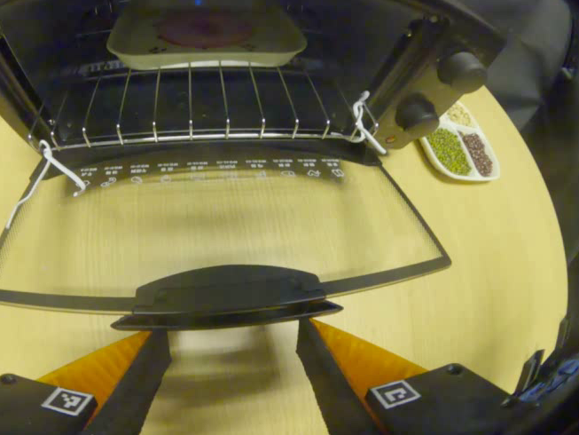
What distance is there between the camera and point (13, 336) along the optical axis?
4.56 inches

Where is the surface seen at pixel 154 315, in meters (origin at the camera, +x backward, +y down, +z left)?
(-0.109, 0.051, 0.057)

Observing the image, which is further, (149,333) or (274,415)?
(274,415)

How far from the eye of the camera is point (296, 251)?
0.656 ft

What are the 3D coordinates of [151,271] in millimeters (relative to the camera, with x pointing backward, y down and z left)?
(-167, 42, 89)

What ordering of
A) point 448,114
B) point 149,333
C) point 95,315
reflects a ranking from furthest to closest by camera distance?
point 448,114, point 95,315, point 149,333

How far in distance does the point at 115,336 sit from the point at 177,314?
84 millimetres

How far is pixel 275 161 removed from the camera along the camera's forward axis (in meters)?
0.224

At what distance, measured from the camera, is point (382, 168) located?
0.841ft

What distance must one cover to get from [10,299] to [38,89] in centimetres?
17.3

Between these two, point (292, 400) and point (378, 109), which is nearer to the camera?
point (292, 400)

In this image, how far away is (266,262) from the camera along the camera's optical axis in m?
0.191

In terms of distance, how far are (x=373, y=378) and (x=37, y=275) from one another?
0.215 m

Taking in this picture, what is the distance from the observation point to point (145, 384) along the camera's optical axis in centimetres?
9.0

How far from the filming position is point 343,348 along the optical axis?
11.6cm

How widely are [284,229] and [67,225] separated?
161 mm

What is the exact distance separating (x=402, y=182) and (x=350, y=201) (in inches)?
2.79

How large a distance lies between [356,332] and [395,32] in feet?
0.773

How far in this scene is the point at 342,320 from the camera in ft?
0.633

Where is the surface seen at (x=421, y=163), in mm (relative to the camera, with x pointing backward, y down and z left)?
(-281, -62, -146)

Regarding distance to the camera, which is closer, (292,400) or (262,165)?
(292,400)

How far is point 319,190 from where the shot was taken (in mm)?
226

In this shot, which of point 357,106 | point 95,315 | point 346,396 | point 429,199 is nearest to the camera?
point 346,396
